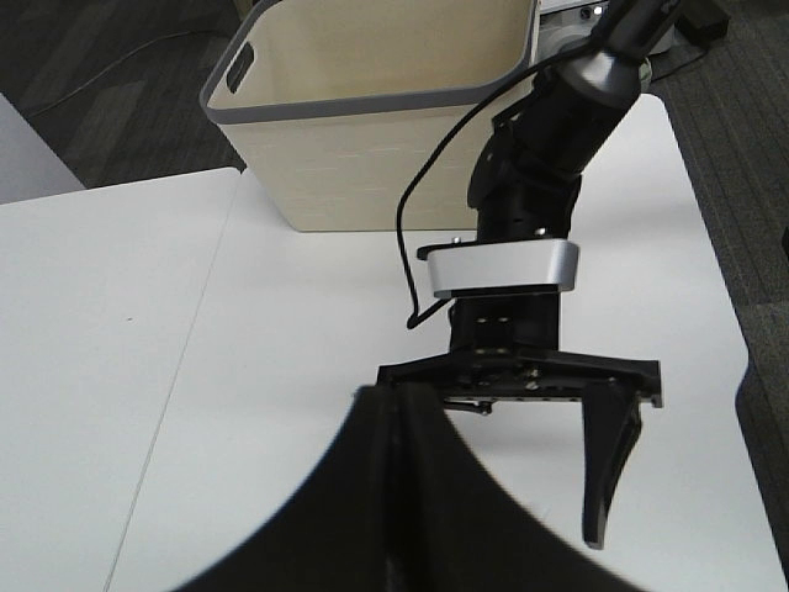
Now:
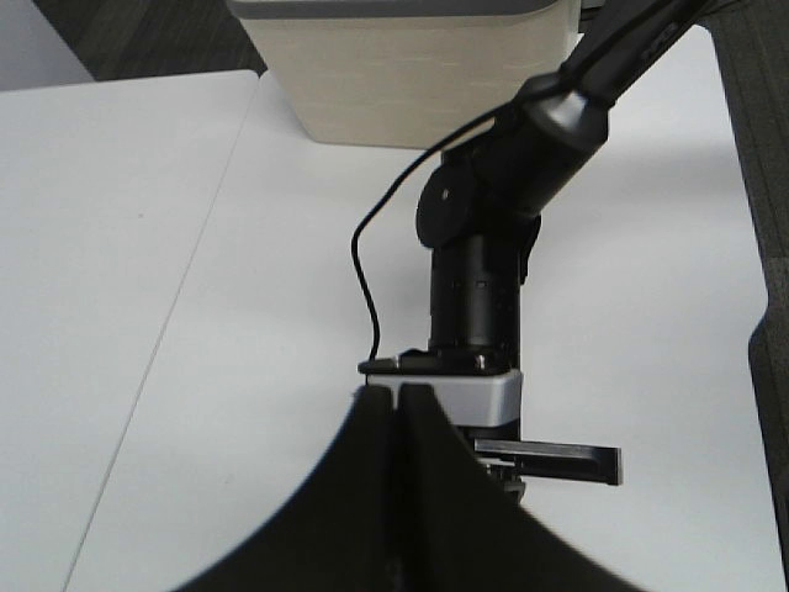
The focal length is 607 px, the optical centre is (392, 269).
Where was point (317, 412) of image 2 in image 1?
hidden
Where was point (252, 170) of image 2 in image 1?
[237, 263]
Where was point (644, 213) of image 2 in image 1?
[620, 278]
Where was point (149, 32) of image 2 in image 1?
[135, 134]
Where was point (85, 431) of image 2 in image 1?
[78, 545]
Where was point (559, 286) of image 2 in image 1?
hidden
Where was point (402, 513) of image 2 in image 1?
on the gripper
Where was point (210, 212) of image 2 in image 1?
[197, 308]
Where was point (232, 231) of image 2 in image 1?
[220, 325]
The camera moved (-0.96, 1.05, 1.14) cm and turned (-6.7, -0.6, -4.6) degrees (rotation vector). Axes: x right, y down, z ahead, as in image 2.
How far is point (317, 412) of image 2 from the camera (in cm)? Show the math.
Match in image 1: hidden, so can't triangulate
Estimated depth ~ 58.1 cm
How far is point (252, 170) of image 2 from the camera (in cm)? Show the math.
Match in image 1: (237, 263)
Lens distortion: small
Without the rotation = (237, 263) rotated by (6.7, 0.6, 4.6) degrees = (246, 179)
Disparity in y = 179 - 170 = 9 px, too small to triangulate
Estimated depth ~ 78.8 cm
